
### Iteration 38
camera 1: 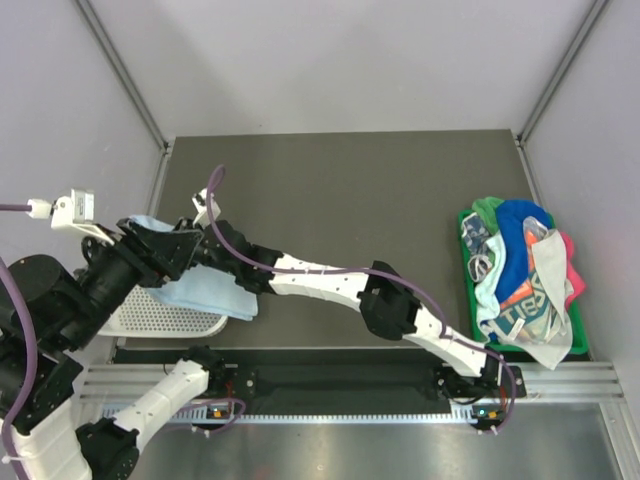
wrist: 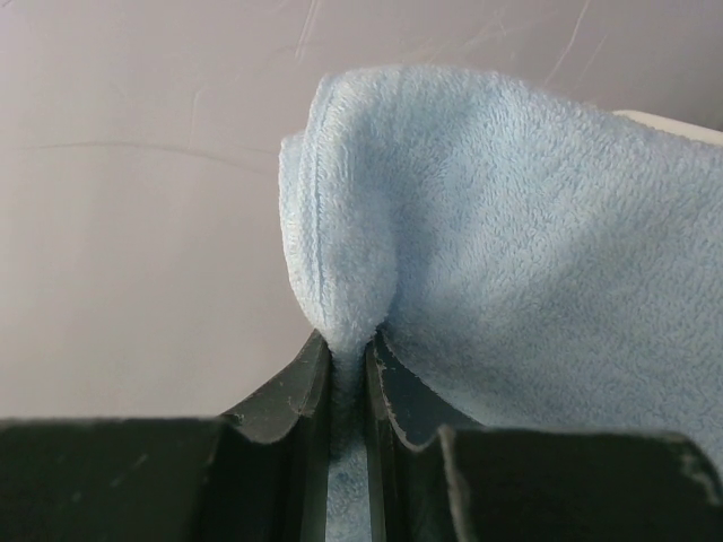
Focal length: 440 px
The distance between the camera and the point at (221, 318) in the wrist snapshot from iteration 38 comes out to 15 in.
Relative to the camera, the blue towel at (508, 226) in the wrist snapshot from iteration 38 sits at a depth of 5 in.

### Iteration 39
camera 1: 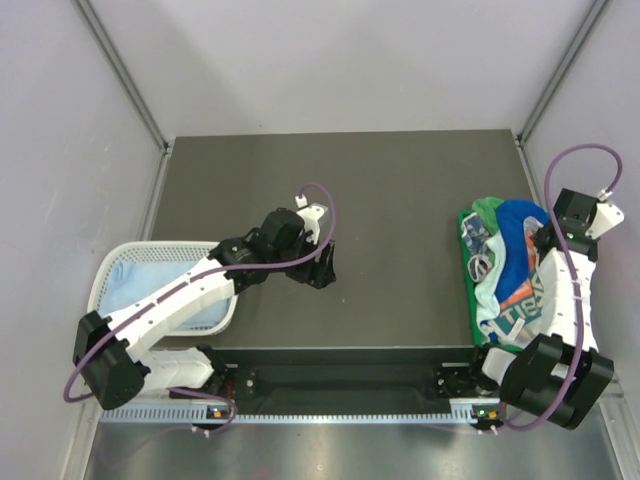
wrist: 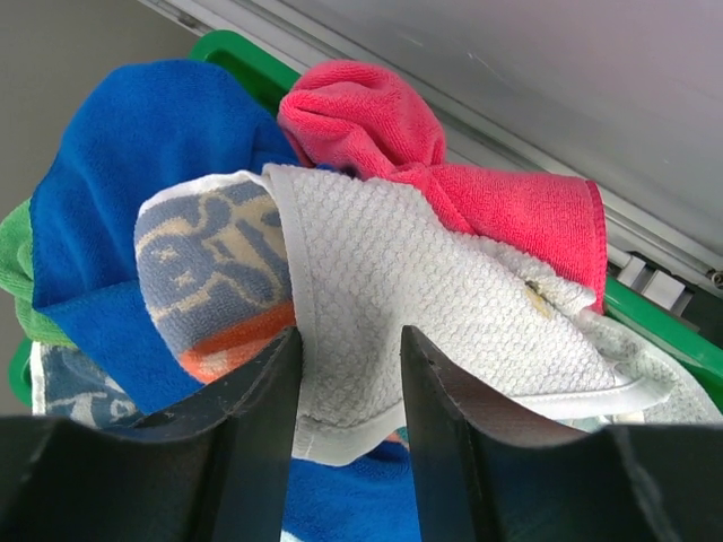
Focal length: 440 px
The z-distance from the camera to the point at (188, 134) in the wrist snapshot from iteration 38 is 12 in.
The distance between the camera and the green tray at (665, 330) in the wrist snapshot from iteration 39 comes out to 9 in.
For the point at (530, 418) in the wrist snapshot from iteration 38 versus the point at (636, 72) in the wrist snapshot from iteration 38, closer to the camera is the point at (530, 418) in the wrist snapshot from iteration 38.
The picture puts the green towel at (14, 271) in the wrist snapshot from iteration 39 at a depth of 9 in.
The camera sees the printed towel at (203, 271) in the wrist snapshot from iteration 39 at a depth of 6 in.
